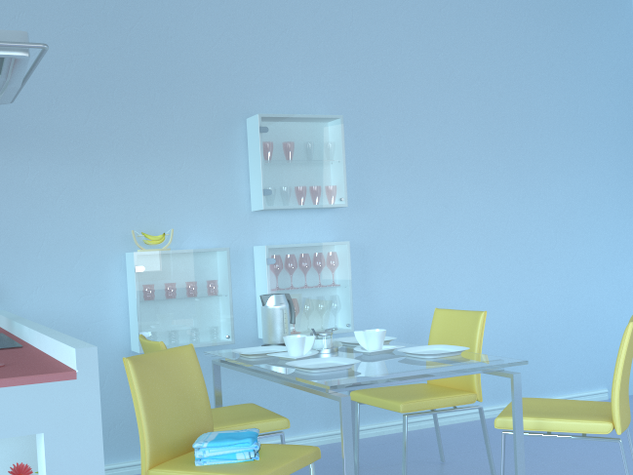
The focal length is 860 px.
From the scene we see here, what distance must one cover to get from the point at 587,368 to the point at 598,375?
0.09 metres

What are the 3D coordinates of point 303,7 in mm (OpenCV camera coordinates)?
(-65, -1151, 4390)

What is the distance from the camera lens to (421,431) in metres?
4.53

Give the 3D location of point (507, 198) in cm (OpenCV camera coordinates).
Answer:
(107, -22, 491)

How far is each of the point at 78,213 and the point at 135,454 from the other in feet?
3.72

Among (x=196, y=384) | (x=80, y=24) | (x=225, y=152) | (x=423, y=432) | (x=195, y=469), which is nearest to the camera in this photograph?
(x=195, y=469)

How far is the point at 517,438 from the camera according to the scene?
2.81m

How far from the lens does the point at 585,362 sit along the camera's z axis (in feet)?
16.8

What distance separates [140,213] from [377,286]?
131 cm

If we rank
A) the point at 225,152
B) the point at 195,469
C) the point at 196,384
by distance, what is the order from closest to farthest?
1. the point at 195,469
2. the point at 196,384
3. the point at 225,152

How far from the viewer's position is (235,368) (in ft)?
10.9

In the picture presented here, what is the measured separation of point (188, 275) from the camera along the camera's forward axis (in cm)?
391

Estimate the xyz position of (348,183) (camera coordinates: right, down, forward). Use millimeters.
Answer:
(165, -274, 4469)

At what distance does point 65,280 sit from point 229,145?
3.31 ft

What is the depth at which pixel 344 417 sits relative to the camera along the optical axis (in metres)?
2.53

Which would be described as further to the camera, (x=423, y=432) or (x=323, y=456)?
(x=423, y=432)

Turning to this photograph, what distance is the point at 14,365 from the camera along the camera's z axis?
82.0 inches

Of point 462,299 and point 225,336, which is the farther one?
point 462,299

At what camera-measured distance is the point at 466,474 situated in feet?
12.0

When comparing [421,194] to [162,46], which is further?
[421,194]

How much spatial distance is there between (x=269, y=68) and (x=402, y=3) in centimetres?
87

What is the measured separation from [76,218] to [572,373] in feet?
9.77

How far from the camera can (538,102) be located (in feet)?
16.5
